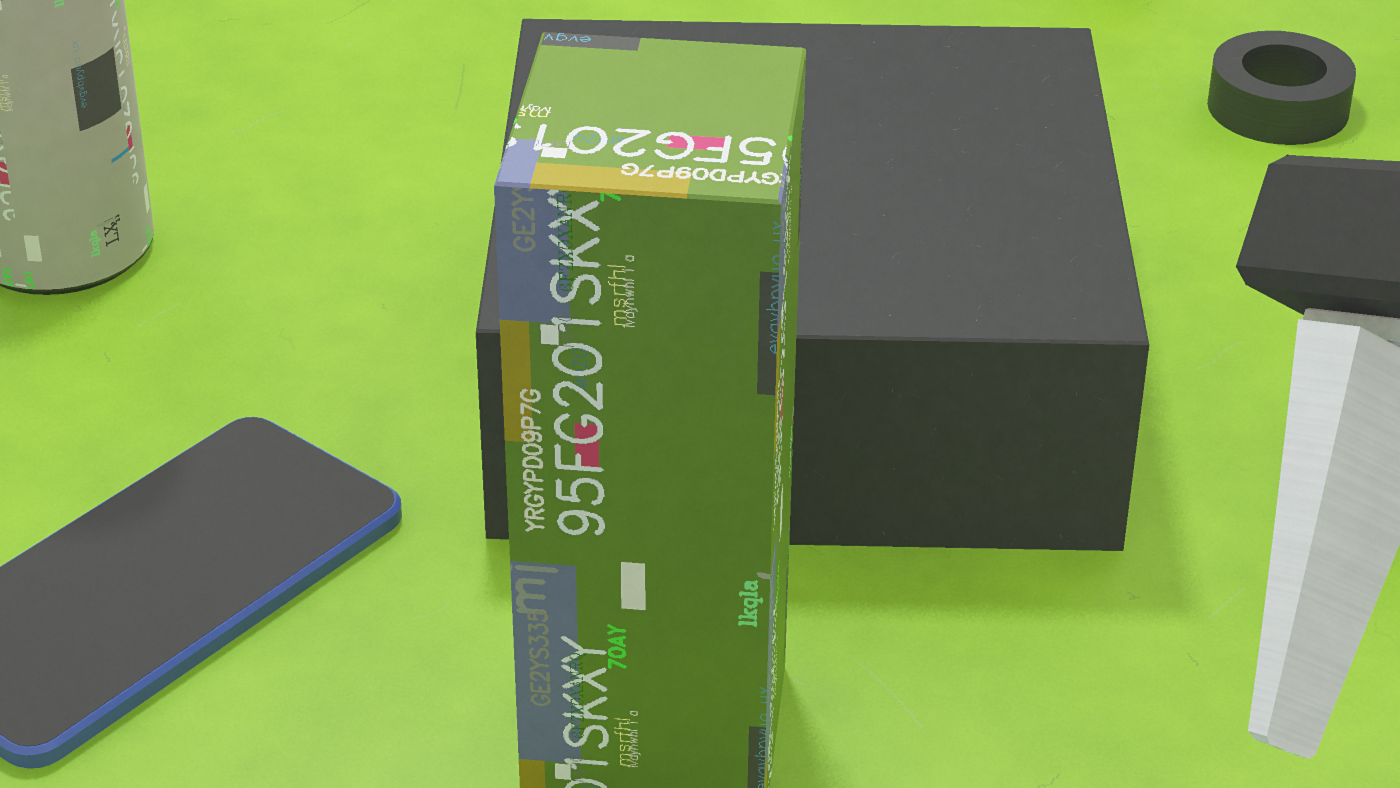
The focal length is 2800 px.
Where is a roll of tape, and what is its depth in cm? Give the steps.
Position in the image: (1281, 87)
Edges: (1211, 78), (1351, 96)
Size in pixels = sqrt((1351 - 1211)**2 + (96 - 78)**2) = 141 px
Real size ~ 5.2 cm
Depth = focal length * real size / size in pixels = 2800 * 5.2 / 141 = 103.3 cm
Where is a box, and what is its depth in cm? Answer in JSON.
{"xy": [650, 406], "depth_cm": 67.5}
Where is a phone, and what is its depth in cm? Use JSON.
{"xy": [171, 578], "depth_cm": 83.4}
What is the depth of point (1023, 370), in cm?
82.0
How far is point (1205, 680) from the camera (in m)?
0.81
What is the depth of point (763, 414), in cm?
67.3
